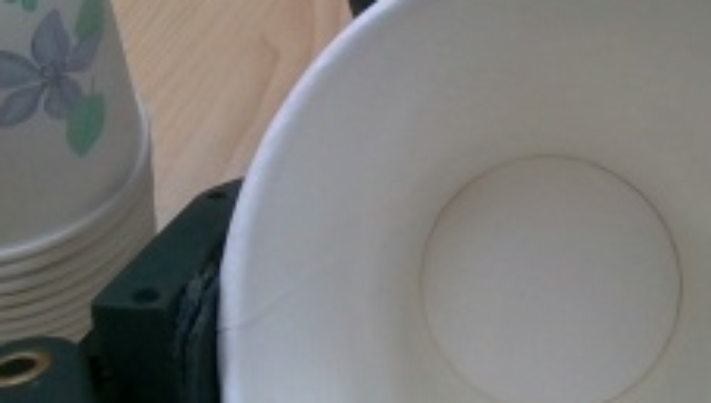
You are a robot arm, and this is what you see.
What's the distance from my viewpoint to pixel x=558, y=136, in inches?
Looks like 4.0 inches.
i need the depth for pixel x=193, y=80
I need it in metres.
Close to 0.330 metres.
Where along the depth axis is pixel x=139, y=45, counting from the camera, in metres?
0.338 metres.
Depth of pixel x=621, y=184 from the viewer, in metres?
0.105 metres, roughly.
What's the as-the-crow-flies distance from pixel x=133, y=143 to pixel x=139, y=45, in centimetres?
Roughly 18.6 centimetres in a straight line.
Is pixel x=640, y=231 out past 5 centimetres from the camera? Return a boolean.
true
